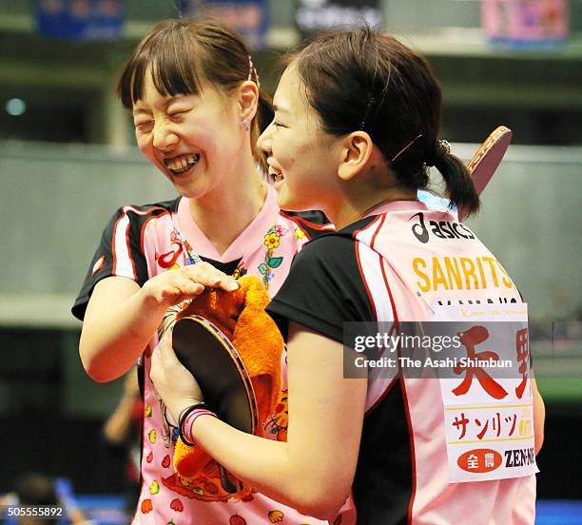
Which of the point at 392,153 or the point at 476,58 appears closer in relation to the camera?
the point at 392,153

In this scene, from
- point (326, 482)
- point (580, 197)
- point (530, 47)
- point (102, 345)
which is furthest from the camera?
point (530, 47)

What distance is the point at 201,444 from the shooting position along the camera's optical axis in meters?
2.27

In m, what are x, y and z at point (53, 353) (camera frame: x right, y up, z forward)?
(-1.82, -0.70, 14.89)

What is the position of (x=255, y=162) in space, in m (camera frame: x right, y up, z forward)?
(-0.06, 0.16, 3.18)

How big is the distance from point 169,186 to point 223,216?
32.8 ft

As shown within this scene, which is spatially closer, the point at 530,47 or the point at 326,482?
the point at 326,482

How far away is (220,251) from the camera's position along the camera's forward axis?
302cm

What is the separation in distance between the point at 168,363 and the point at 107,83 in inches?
609

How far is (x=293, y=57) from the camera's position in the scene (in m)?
2.44

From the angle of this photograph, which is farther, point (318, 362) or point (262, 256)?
point (262, 256)

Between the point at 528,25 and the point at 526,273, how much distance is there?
14.7 feet

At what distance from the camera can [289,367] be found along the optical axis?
7.06 feet

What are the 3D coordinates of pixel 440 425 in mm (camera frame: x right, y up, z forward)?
(165, -179, 2133)

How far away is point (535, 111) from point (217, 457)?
1698 cm

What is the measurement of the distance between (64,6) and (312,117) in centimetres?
1379

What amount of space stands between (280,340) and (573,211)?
11.1 meters

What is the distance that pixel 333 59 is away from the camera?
7.51ft

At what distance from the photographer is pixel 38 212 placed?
43.7ft

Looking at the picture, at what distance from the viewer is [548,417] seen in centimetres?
1386

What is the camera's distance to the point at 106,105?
17.5 meters

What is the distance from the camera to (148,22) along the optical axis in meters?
17.0

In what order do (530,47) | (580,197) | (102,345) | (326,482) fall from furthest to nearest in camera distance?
1. (530,47)
2. (580,197)
3. (102,345)
4. (326,482)
